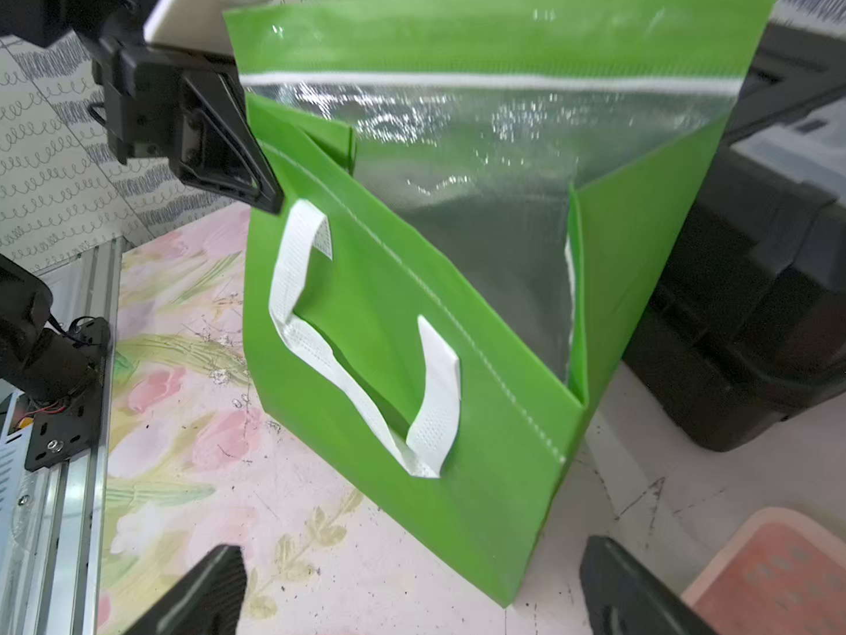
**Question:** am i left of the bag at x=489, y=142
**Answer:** Yes

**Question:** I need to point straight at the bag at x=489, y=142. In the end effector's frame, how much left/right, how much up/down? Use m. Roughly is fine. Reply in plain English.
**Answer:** To line the gripper up with the bag at x=489, y=142 in its own frame, it should move 0.03 meters right and 0.08 meters up.

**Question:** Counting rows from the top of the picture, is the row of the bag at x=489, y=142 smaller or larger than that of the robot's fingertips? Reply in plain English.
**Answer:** The row number is smaller for the bag at x=489, y=142.

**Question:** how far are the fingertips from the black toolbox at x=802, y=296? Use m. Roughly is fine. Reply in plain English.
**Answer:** Straight-line range from the fingertips to the black toolbox at x=802, y=296: 0.22 meters.

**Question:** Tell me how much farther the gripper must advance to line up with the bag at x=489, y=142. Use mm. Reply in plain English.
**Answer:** Moving straight along its axis, the tool tip reaches the level of the bag at x=489, y=142 after 117 millimeters.

